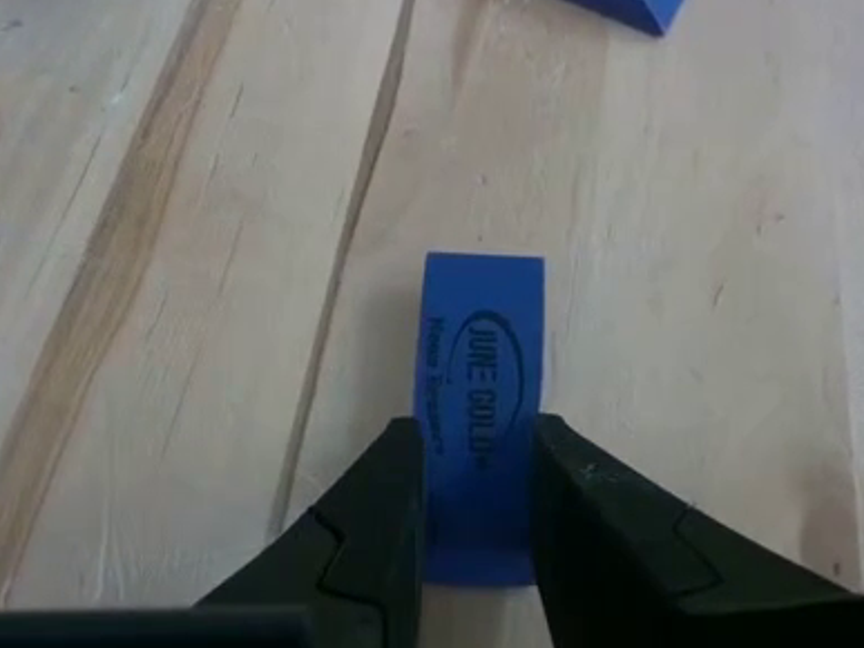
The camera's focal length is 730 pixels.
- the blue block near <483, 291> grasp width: 1.5 cm.
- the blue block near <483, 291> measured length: 4.6 cm.
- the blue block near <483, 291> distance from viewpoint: 10.5 cm.
